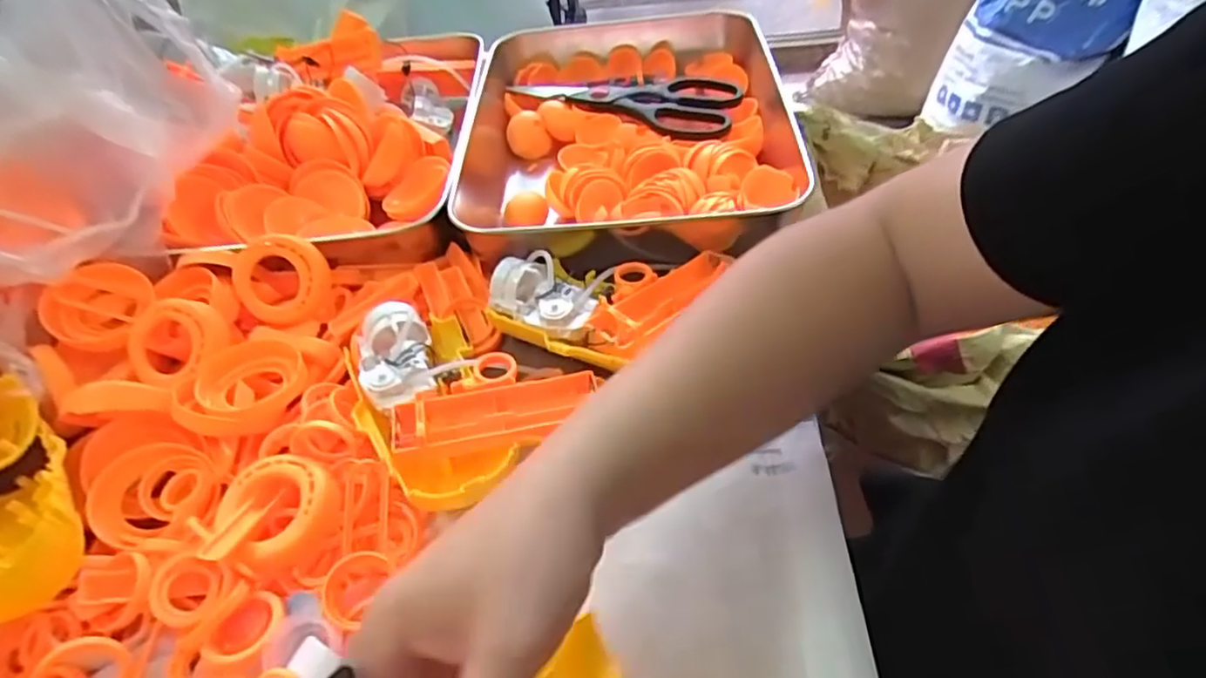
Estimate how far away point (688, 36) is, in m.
0.49
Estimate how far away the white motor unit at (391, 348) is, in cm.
37.3
